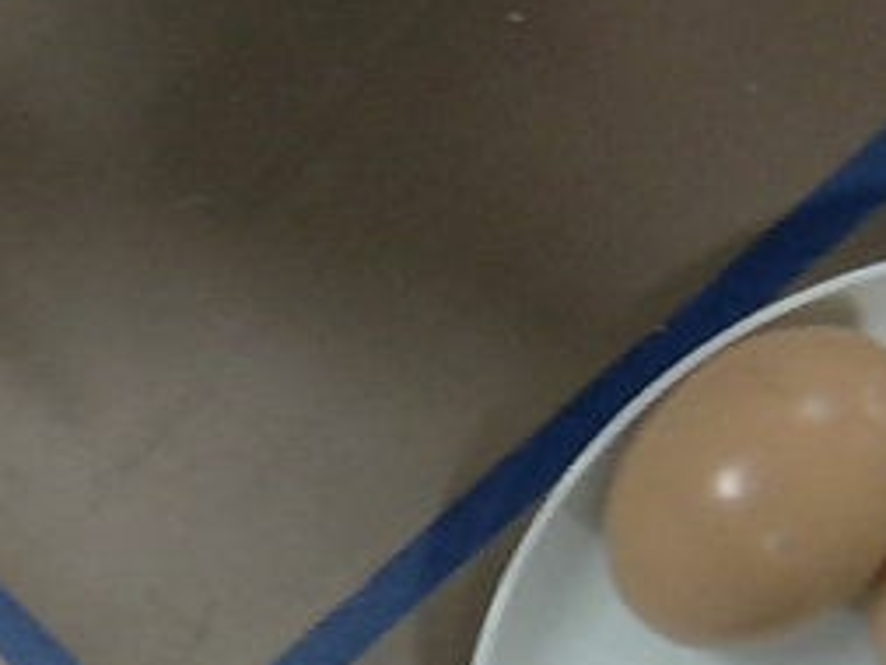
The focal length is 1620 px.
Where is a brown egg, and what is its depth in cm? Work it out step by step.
Pixel: (768, 484)
Edge pixels: (673, 391), (866, 584)
Span in the image = √((866 - 673)² + (584 - 391)²) = 273 px
Real span ≈ 4.4 cm
Depth = focal length · real span / span in the image = 1620 · 4.4 / 273 = 26.1 cm
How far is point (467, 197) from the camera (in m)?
0.274
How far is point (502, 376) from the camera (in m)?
0.282
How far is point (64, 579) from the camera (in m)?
0.291
